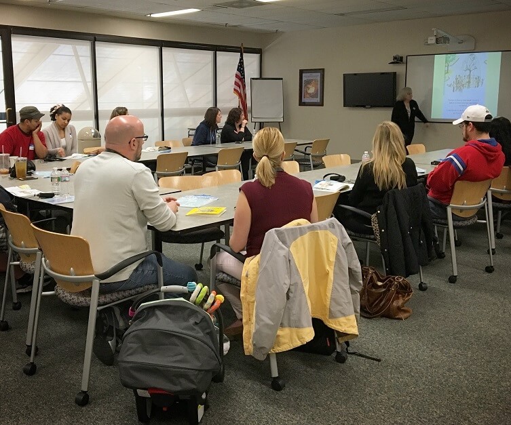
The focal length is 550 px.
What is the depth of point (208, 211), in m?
3.139
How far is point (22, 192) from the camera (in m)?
3.811
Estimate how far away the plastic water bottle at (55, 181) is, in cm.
384.4
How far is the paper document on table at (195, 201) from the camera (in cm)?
346.7
